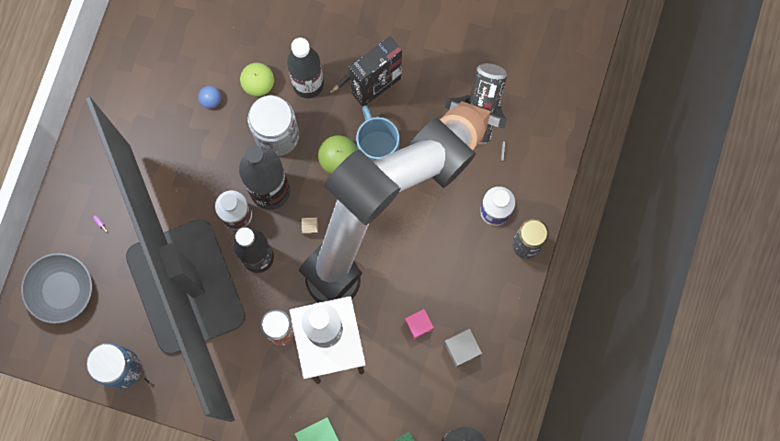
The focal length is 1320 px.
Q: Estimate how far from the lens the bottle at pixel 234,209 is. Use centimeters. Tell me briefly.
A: Estimated at 237 centimetres.
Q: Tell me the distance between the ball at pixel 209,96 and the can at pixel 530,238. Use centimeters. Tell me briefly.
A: I'd say 66 centimetres.
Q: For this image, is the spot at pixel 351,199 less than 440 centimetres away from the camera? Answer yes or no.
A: Yes
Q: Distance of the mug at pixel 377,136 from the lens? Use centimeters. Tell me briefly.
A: About 251 centimetres from the camera.
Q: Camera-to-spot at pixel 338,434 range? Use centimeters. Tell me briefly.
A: Somewhere near 241 centimetres.
